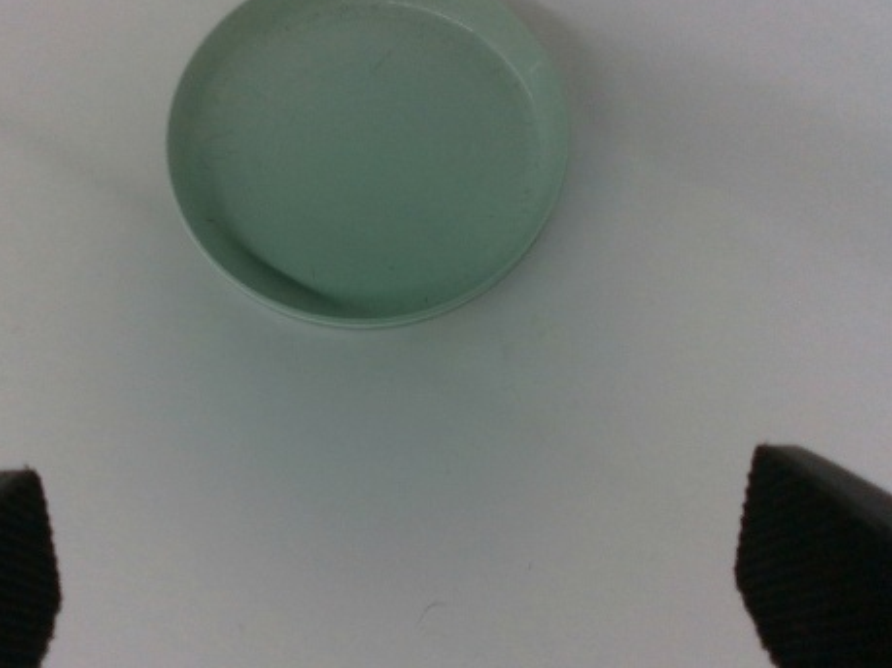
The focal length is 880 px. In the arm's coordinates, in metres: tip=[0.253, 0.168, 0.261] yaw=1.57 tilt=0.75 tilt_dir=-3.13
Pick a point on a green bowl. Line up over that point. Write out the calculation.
Green bowl: at (366, 146)
Where the gripper would land: (388, 650)
Error right in the picture ≈ -0.009 m
Error up in the picture ≈ 0.228 m
Picture right, in the arm's axes = (cos(yaw), sin(yaw)) = (cos(1.57), sin(1.57)) = (0.001, 1.000)
Picture up, in the arm's axes = (-sin(yaw), cos(yaw)) = (-1.000, 0.001)
Move = error right * picture right + error up * picture up = -0.009 * (0.001, 1.000) + 0.228 * (-1.000, 0.001) = (-0.228, -0.009) m
Target = tip + move = (0.253, 0.168) + (-0.228, -0.009) = (0.025, 0.159) m
Length of the move = sqrt((-0.228)^2 + (-0.009)^2) = 0.228 m
Lined up before moving (within 0.02 m)? 0.228 >= 0.02, so no
